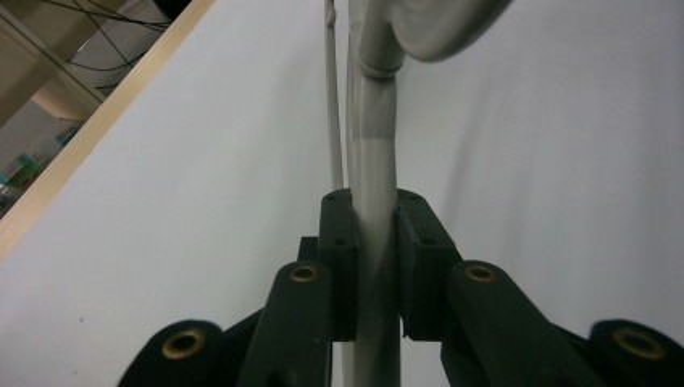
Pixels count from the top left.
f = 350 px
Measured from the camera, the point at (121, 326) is 242 mm away.
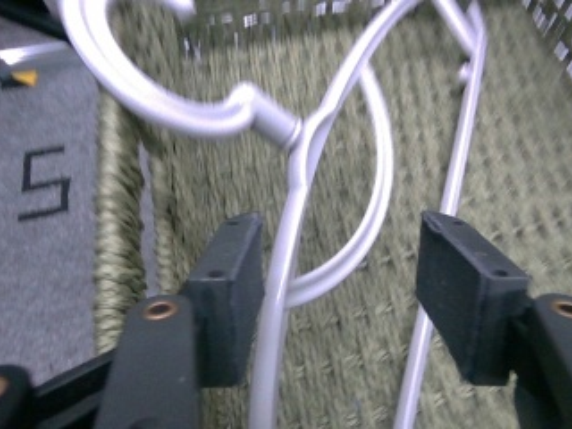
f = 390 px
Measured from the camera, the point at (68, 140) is 1066 mm away.
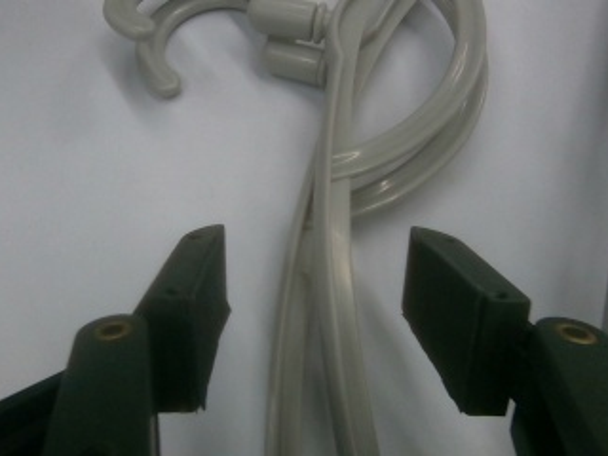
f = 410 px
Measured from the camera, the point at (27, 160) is 145 mm away.
